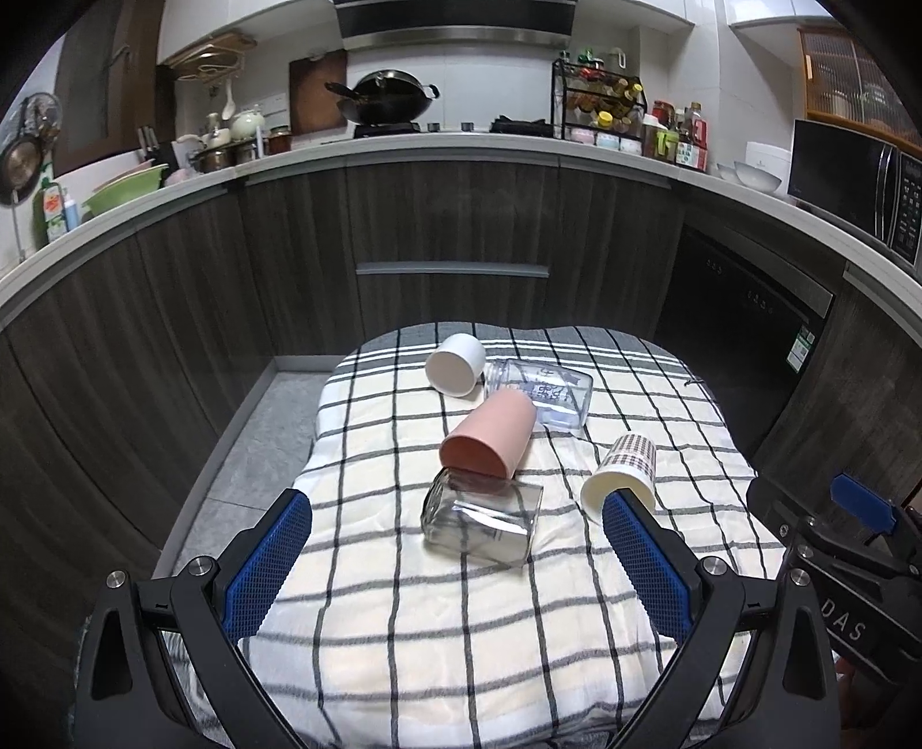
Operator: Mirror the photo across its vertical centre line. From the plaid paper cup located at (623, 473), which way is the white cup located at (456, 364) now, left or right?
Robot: right
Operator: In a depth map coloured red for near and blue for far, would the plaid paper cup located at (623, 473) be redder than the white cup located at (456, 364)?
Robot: yes
